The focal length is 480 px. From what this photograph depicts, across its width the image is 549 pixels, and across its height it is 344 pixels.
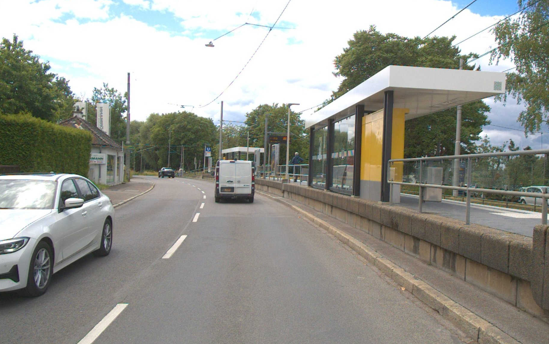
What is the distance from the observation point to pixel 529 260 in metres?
4.68

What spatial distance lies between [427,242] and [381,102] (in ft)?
16.6

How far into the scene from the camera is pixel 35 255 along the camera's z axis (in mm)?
5966

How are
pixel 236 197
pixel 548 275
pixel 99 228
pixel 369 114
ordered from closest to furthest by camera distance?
pixel 548 275 < pixel 99 228 < pixel 369 114 < pixel 236 197

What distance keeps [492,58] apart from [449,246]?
24.6 m

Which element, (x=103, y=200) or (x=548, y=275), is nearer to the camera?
(x=548, y=275)

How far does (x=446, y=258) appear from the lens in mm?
6887

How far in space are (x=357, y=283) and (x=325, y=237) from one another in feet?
15.1

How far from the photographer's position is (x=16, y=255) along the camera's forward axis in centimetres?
588

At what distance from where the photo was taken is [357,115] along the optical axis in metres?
12.7

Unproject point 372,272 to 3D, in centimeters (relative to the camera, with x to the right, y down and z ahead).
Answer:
(155, 150, 755)

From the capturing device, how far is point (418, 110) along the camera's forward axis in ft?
43.5

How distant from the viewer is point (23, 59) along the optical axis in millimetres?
23837

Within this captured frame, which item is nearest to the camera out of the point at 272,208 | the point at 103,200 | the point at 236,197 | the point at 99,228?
the point at 99,228

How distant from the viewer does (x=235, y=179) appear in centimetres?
2195

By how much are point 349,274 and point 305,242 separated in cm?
332

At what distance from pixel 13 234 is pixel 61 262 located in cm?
85

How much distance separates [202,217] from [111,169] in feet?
65.8

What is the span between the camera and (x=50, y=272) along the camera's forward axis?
6.25 m

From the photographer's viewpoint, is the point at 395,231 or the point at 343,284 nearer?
the point at 343,284

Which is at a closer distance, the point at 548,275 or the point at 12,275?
the point at 548,275

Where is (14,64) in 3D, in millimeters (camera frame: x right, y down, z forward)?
(-11956, -4693, 22355)

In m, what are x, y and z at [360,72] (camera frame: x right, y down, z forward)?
(7.97, -8.75, 44.42)
